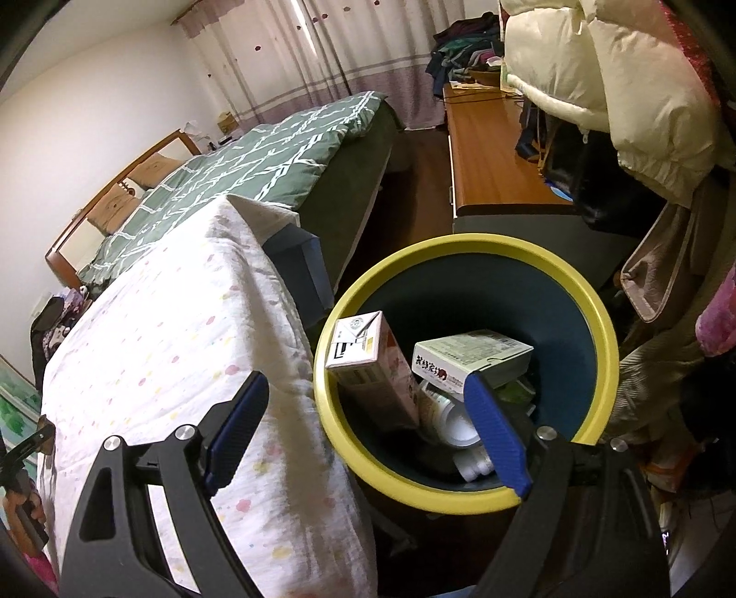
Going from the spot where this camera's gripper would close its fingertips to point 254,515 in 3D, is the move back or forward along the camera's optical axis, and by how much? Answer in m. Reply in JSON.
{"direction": "back", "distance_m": 0.023}

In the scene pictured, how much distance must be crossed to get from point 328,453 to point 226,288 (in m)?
0.165

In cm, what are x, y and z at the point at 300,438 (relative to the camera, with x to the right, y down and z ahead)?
(-4.5, 9.5, 17.7)

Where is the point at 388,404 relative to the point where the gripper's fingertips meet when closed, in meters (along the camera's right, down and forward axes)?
(0.018, 0.049, 0.094)

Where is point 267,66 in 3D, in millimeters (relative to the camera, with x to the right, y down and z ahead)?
(-1045, -2505, 2106)

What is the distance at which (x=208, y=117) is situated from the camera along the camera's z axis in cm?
253.6

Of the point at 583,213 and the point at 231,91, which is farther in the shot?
the point at 231,91

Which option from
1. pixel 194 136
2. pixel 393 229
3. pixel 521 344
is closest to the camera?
pixel 521 344

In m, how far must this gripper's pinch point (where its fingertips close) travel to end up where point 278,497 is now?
0.082

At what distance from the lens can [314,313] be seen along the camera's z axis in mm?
594

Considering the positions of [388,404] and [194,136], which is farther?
[194,136]

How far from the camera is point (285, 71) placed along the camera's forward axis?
215.3cm

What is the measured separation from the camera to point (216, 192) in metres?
1.139

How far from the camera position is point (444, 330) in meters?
0.313

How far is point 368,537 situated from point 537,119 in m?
0.696

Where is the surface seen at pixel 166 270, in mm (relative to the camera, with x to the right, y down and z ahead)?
(-264, -41, 308)

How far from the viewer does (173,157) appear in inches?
84.41

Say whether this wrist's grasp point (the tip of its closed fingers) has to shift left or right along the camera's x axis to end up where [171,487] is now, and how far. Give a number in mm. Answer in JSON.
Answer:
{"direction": "left", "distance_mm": 48}

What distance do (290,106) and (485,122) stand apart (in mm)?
2563

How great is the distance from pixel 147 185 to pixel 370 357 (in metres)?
2.787

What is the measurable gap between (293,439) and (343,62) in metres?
3.060

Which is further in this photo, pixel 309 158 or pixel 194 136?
pixel 194 136

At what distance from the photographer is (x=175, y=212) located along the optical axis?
1268 mm

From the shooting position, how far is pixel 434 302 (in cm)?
29.3

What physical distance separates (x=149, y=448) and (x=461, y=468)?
0.938 ft

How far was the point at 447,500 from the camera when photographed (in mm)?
127

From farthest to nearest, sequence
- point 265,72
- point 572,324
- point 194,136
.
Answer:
point 194,136 > point 265,72 > point 572,324
